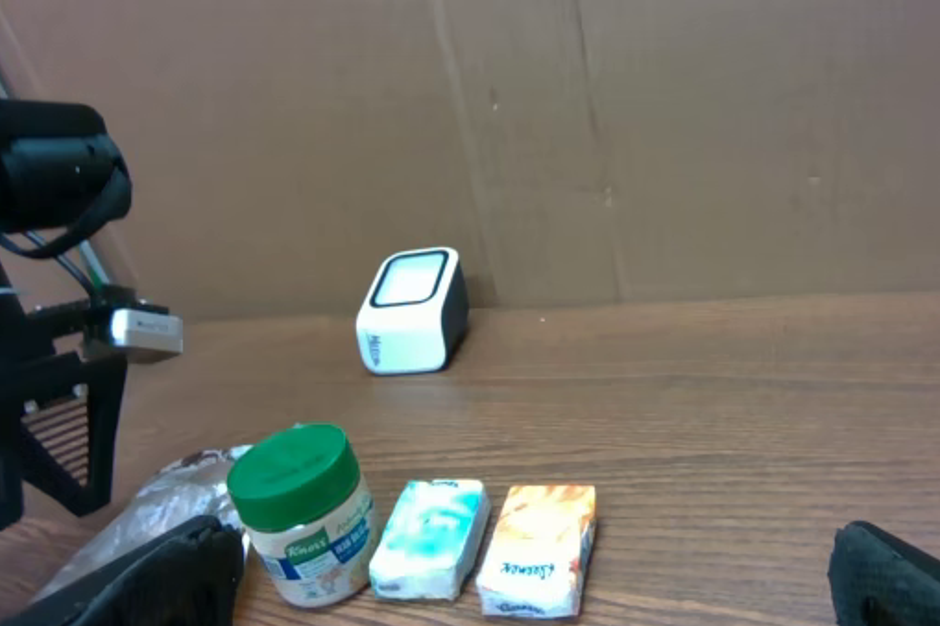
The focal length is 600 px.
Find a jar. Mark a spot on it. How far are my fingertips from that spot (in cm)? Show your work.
Where the fingertips would meet: pixel (545, 550), depth ~ 9.5 cm
Jar: pixel (296, 481), depth ~ 31.0 cm
Ahead = object depth - fingertip depth = 31.0 - 9.5 = 21.5 cm
Right of the fingertips ~ -13.0 cm
Down from the fingertips ~ 4.4 cm
Distance = sqrt(ahead**2 + right**2 + down**2) = sqrt(21.5**2 + (-13.0)**2 + 4.4**2) = 25.5 cm
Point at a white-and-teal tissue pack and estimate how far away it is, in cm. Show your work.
Location: (423, 562)
Edges: (410, 599), (450, 480)
Span in pixels = sqrt((450 - 410)**2 + (599 - 480)**2) = 126 px
True span ~ 7.3 cm
Distance from the camera = focal length * true span / span in pixels = 600 * 7.3 / 126 = 34.8 cm
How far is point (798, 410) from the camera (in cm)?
42.6
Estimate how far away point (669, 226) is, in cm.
60.5
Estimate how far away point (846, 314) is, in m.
0.541
